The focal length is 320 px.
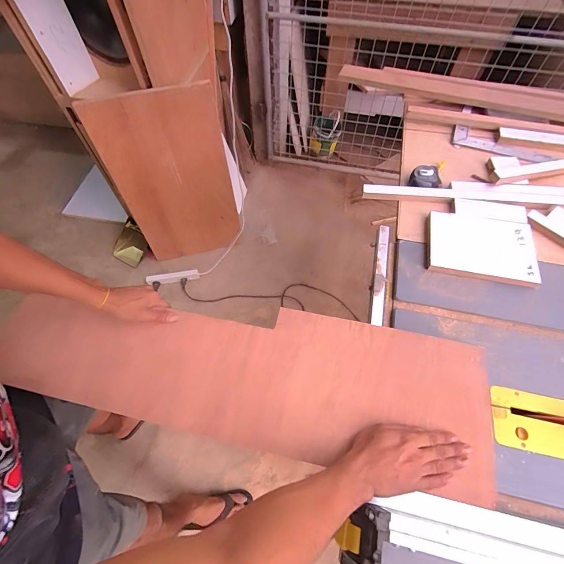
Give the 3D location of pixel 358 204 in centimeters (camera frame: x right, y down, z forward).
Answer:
(44.4, -44.9, 185.7)

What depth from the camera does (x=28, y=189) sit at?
1.842 metres

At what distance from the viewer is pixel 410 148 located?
0.838 meters

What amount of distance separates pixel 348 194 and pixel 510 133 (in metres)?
1.074

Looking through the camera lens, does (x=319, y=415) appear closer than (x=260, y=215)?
Yes

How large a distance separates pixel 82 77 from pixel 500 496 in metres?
1.522

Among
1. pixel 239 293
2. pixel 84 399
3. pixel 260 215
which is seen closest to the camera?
pixel 84 399

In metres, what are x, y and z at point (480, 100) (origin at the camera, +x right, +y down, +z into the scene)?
(0.557, -0.510, 0.896)

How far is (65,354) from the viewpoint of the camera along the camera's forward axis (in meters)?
0.585

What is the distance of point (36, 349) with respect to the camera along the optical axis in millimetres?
583

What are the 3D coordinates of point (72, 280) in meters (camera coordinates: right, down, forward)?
(-0.354, -0.003, 0.537)

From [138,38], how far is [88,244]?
1.061 metres

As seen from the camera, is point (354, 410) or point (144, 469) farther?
point (144, 469)

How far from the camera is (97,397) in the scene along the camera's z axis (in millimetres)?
550

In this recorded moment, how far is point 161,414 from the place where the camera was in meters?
0.537

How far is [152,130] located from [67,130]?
135.0 centimetres

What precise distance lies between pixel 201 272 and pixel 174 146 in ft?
1.907

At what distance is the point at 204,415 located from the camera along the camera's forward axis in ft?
1.735

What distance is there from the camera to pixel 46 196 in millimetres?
1820

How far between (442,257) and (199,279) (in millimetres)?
1084

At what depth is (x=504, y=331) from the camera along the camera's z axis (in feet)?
1.982

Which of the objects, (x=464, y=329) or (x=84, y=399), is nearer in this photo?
(x=84, y=399)

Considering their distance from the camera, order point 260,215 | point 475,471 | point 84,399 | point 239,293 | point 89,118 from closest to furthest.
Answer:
1. point 475,471
2. point 84,399
3. point 89,118
4. point 239,293
5. point 260,215
